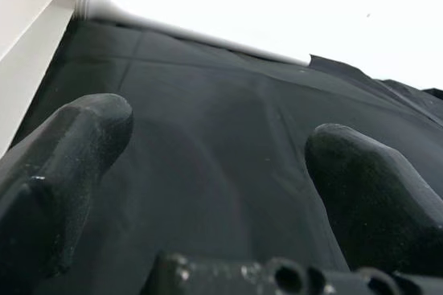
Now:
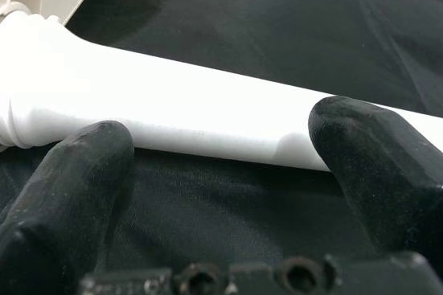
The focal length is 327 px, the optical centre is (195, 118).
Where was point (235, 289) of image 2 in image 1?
on the gripper
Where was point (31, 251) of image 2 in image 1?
on the gripper
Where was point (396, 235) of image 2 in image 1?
on the gripper
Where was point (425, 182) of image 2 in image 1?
on the gripper
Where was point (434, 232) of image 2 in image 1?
on the gripper
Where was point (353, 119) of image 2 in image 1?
on the gripper
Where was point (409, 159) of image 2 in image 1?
on the gripper
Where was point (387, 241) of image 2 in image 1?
on the gripper
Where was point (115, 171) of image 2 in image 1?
on the gripper
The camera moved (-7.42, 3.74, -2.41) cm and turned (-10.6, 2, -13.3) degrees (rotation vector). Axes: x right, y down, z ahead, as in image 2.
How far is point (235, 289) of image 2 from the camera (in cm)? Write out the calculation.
In image 1: it moves with the camera, so can't triangulate
Depth ~ 5.5 cm
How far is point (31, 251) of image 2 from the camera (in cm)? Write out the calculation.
In image 1: it moves with the camera, so can't triangulate
Depth ~ 5.8 cm
